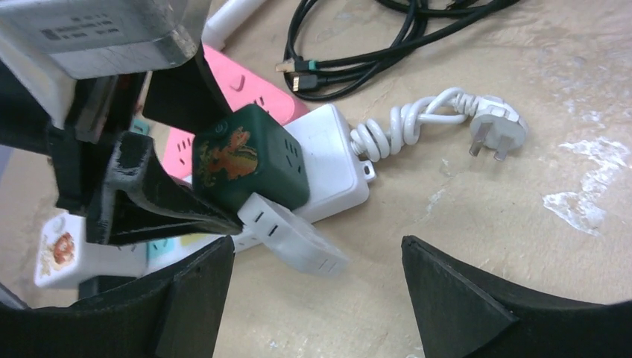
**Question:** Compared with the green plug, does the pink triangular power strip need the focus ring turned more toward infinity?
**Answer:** yes

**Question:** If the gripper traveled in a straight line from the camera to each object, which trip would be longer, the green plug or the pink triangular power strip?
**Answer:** the pink triangular power strip

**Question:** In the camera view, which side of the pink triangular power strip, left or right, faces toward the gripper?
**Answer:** right

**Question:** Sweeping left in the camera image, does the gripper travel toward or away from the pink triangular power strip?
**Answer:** toward

